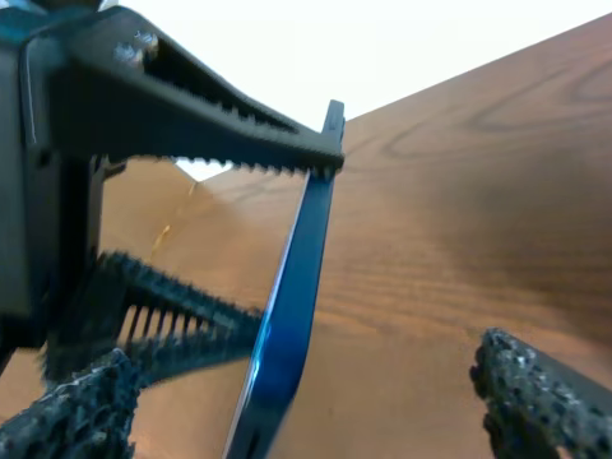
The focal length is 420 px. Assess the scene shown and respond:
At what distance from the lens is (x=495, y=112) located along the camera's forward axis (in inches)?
17.16

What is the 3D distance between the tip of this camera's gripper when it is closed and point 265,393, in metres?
0.019

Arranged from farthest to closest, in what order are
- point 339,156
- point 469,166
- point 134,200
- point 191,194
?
point 191,194
point 134,200
point 469,166
point 339,156

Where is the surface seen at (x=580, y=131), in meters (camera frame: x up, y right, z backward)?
(0.082, 0.231, -0.353)

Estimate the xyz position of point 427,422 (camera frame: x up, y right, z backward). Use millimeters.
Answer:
(-136, 86, -294)

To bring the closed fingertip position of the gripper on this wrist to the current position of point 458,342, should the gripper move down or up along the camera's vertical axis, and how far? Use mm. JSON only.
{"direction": "down", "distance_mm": 51}

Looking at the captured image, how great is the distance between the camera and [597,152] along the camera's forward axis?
1.087 ft

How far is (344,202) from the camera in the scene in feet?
1.718

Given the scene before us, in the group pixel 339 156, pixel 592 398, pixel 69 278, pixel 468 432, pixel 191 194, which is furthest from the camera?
pixel 191 194

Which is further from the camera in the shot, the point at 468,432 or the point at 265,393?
the point at 468,432

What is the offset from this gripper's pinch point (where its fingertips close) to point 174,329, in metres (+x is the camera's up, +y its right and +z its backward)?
(-0.006, -0.050, -0.071)

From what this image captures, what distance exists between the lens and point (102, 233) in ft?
2.792

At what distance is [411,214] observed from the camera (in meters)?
0.429

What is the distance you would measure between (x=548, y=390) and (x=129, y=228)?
92.6cm

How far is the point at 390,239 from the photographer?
0.429 meters

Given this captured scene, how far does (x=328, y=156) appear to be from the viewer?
111 millimetres

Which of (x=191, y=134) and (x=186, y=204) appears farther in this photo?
(x=186, y=204)

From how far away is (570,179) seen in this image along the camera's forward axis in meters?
0.334

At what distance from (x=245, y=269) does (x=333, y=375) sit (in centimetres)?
25.4

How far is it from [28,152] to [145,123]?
0.072ft

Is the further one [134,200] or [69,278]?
[134,200]

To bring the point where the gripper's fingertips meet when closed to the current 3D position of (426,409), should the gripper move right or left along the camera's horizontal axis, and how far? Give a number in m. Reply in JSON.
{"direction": "right", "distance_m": 0.090}

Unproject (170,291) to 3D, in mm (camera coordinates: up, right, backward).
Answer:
(-25, -55, -166)

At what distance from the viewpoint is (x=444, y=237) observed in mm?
384

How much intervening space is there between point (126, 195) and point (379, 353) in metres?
0.725

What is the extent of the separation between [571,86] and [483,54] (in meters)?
0.129

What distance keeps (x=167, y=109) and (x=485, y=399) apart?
0.282 feet
